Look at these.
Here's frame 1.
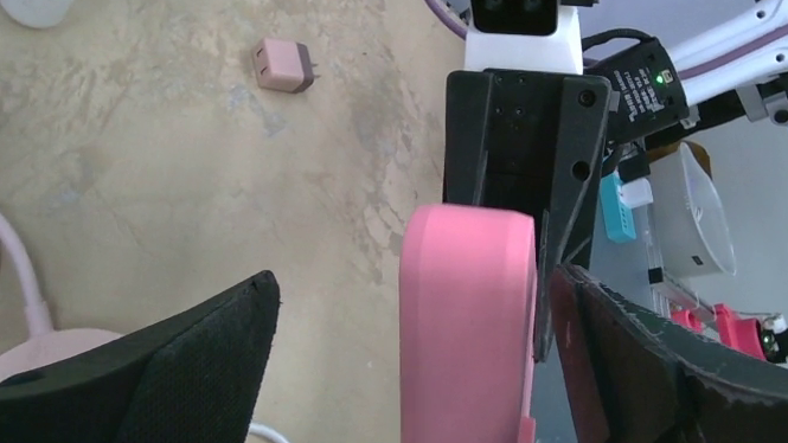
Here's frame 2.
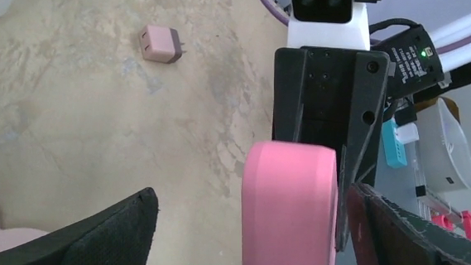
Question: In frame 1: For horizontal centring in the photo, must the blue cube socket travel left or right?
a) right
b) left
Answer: b

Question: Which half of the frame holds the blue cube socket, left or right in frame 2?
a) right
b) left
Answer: a

